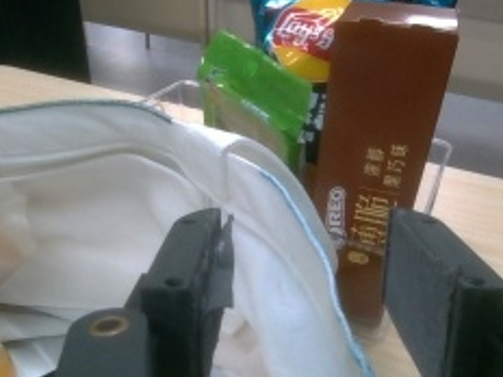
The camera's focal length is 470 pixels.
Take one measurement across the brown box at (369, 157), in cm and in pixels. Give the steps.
Physical size ~ 5.1 cm
Opposite edges: (321, 145), (421, 170)
Size in the image = sqrt((421 - 321)**2 + (170 - 145)**2) = 103 px
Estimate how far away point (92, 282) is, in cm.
29.8
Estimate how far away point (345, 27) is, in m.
0.206
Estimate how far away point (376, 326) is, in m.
0.301
